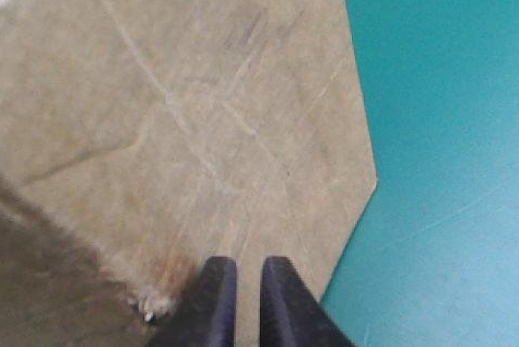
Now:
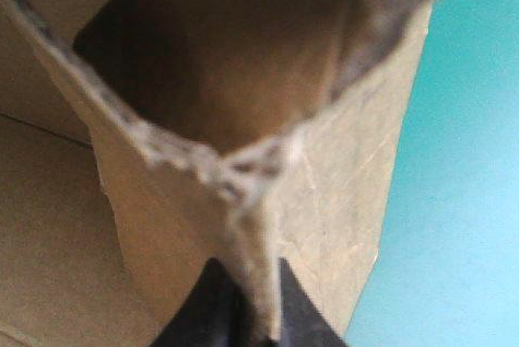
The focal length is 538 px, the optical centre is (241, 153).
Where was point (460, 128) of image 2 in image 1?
out of view
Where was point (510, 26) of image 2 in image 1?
out of view
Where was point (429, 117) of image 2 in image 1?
out of view
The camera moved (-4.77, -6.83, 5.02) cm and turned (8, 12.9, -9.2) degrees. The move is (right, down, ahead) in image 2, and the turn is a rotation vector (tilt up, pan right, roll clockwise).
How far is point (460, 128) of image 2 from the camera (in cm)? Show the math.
Match in image 1: out of view, so can't triangulate
Depth by eye ≈ 29.3 cm
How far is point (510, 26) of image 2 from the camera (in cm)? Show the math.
Match in image 1: out of view, so can't triangulate
Depth by eye ≈ 34.4 cm
